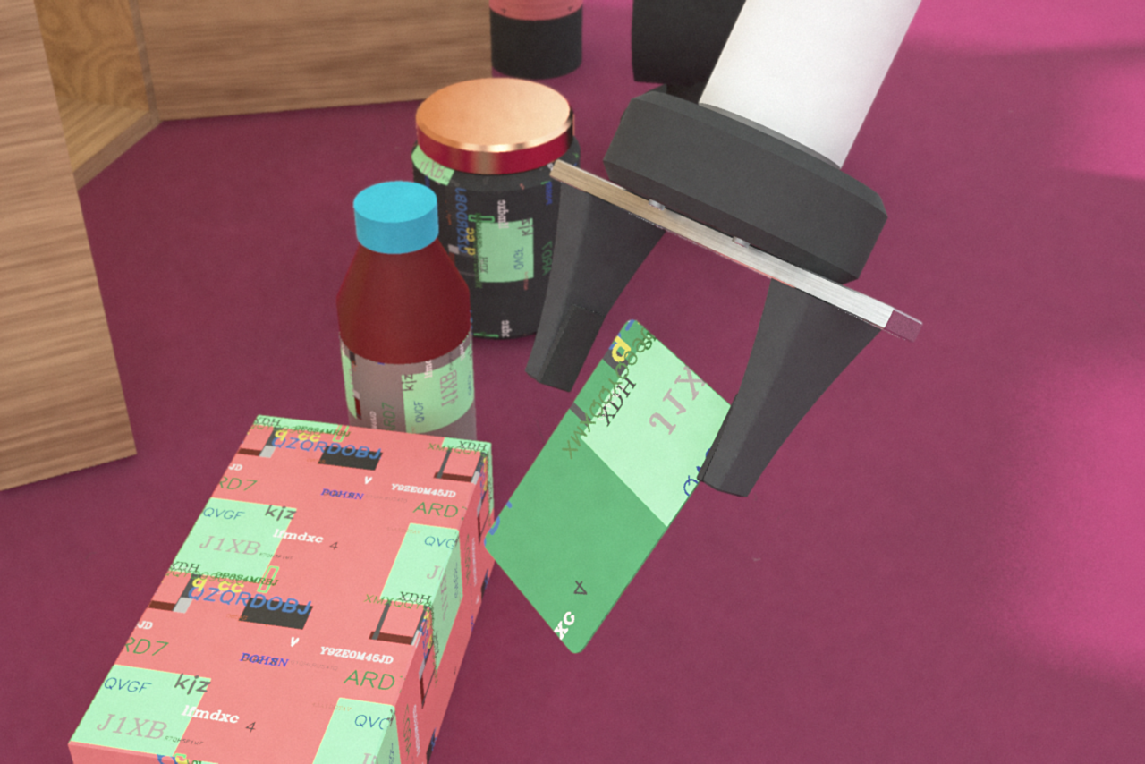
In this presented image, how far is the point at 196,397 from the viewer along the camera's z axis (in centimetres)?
66.3

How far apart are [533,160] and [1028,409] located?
0.811 ft

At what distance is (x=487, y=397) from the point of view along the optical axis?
2.178ft

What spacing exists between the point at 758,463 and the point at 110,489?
323 mm

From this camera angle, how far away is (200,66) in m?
0.862

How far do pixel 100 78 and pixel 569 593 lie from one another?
22.36 inches

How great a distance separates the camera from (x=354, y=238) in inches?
30.49

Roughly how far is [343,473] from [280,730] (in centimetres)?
11.7

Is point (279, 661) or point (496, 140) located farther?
point (496, 140)

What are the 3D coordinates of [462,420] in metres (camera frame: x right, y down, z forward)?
(-0.043, 0.015, 0.577)

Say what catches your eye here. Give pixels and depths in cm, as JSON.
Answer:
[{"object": "jar", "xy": [496, 192], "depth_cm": 64.5}, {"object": "card", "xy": [606, 484], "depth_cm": 43.0}]

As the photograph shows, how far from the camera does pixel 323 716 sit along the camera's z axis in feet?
1.441

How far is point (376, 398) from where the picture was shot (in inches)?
22.00

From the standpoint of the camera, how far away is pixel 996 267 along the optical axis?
0.752m

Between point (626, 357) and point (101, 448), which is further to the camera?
point (101, 448)

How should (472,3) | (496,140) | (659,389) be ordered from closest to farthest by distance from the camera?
1. (659,389)
2. (496,140)
3. (472,3)

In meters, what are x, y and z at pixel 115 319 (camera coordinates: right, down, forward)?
(-0.222, -0.030, 0.713)

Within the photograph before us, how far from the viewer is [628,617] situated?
0.554 meters
